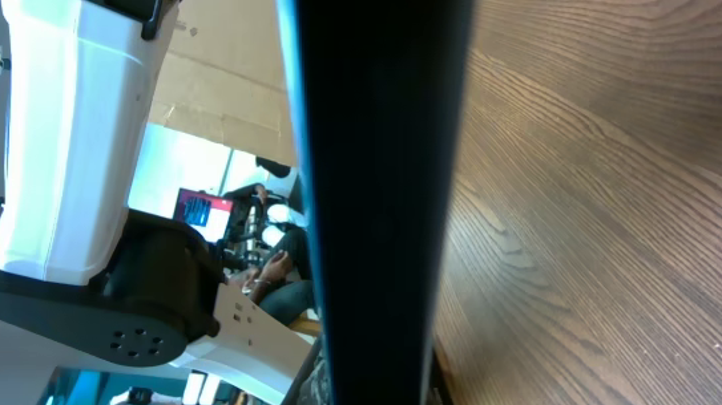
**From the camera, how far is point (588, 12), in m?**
Around 0.468 m.

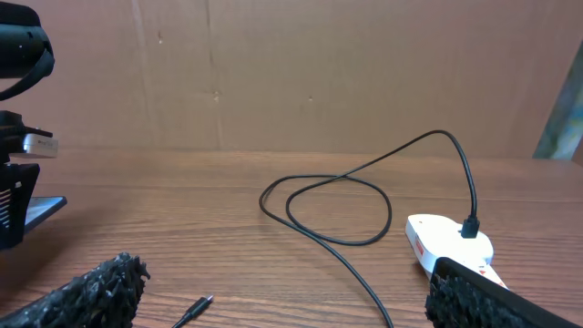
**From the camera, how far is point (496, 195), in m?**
Around 0.483 m.

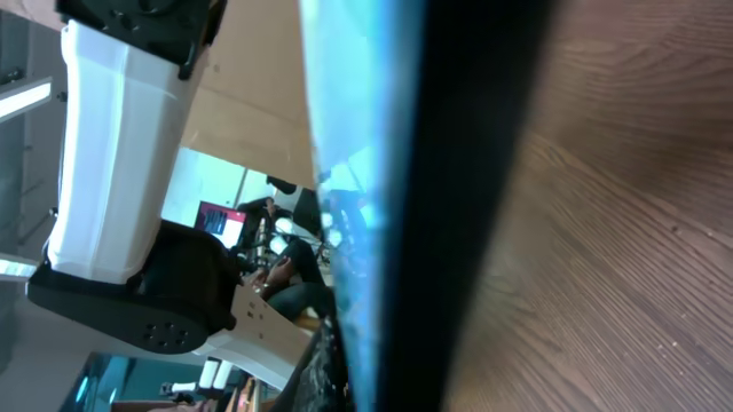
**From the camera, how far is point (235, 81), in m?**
Around 0.891 m.

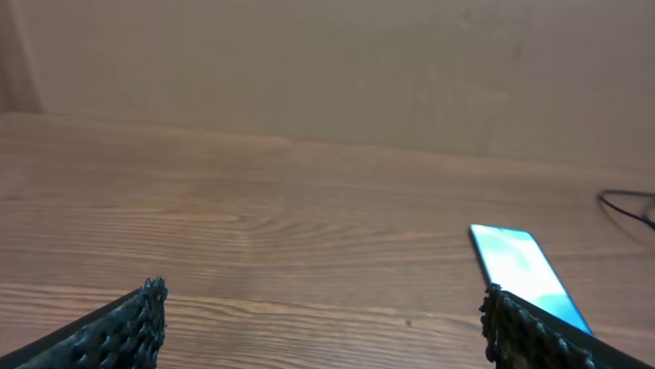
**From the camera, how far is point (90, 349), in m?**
Around 0.067 m.

